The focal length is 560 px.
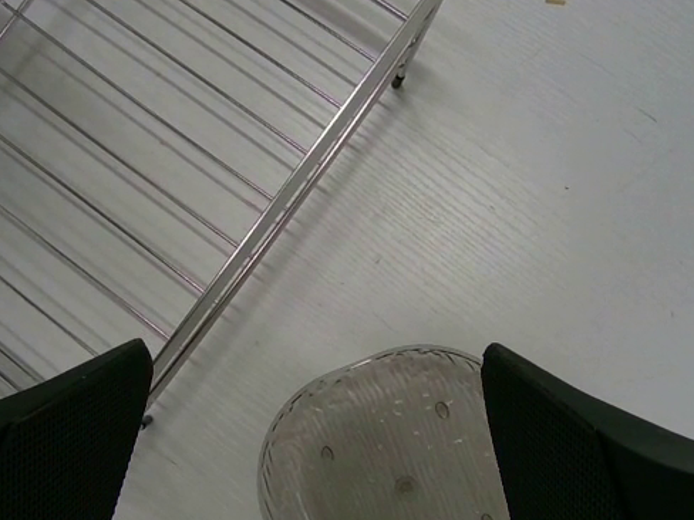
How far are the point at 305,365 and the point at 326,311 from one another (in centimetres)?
3.2

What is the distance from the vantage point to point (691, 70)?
312mm

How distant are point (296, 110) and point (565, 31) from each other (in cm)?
15.7

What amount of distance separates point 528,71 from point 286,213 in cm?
15.7

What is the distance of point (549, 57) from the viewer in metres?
0.32

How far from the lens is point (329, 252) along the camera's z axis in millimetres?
312

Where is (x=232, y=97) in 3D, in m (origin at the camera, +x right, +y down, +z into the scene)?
(-0.067, -0.094, 0.328)

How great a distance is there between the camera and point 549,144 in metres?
0.31

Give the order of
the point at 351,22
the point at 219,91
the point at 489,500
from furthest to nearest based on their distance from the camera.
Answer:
the point at 351,22, the point at 219,91, the point at 489,500

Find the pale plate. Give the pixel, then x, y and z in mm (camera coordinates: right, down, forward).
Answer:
(394,490), at (25, 123, 289)

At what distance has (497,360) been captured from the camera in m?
0.14

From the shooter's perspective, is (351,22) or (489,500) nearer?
(489,500)

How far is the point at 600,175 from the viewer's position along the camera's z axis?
308 millimetres

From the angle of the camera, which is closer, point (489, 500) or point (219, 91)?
point (489, 500)

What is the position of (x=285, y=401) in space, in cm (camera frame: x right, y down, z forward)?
(-3.4, 7.8, 30.2)

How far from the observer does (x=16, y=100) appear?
0.34m

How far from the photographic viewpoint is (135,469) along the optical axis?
0.988 ft

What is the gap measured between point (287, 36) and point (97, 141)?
125mm
